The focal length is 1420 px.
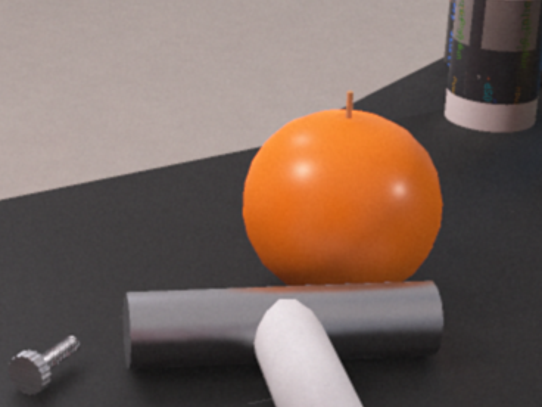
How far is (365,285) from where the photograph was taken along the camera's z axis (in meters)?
0.503

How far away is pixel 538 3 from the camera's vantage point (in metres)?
0.731

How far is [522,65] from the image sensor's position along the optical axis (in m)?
0.740

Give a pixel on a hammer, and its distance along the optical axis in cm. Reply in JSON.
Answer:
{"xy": [311, 392], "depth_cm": 43.4}

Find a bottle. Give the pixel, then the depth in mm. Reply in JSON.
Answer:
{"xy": [501, 16], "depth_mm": 729}

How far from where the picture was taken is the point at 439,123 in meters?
0.761

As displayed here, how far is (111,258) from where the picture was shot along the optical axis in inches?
22.72

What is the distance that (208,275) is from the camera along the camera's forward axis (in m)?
0.567

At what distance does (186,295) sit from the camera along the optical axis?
0.488 m
